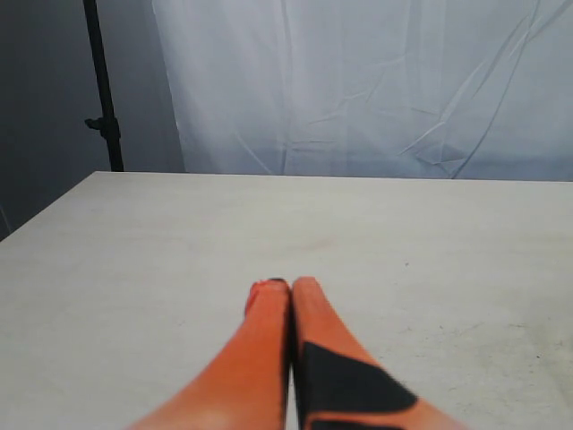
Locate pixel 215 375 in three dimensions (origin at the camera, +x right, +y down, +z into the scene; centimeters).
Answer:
(-1.1, 3.0, 7.3)

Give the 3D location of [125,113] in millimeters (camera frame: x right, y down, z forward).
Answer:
(-280, -143, 778)

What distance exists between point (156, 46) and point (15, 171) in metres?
0.554

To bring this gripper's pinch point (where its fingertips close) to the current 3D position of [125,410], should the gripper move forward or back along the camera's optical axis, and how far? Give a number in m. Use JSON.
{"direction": "forward", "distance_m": 0.205}

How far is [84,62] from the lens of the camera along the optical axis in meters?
0.879

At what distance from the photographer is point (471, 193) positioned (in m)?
0.627

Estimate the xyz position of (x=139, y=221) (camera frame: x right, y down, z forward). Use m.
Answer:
(-0.189, 0.035, 0.573)

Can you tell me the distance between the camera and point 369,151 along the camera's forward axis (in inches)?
29.46

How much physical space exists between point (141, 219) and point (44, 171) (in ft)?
1.890

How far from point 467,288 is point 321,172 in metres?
0.380

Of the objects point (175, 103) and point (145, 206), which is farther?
point (175, 103)

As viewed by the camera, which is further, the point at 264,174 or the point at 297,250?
the point at 264,174

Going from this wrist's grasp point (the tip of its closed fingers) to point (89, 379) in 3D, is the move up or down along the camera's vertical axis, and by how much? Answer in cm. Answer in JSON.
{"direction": "down", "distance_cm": 11.3}

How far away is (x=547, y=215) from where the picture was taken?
56.8 cm

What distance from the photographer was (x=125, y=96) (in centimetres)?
76.3

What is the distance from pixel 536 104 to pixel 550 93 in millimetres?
23

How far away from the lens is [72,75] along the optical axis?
35.28 inches

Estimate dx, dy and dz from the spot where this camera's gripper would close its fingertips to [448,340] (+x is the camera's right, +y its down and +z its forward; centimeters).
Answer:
(13.8, 9.2, 25.9)

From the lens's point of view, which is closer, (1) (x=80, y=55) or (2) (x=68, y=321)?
(2) (x=68, y=321)

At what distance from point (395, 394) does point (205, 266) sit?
1.407 feet

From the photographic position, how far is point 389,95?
702 millimetres

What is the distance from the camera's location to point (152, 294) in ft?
1.447

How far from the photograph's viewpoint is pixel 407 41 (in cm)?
66.2

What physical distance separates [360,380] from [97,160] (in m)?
1.009

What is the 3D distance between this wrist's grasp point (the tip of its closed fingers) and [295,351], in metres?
0.018

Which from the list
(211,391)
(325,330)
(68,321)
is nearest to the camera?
(211,391)

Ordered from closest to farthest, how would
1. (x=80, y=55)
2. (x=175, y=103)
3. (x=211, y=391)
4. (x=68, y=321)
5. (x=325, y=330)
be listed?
(x=211, y=391)
(x=325, y=330)
(x=68, y=321)
(x=175, y=103)
(x=80, y=55)
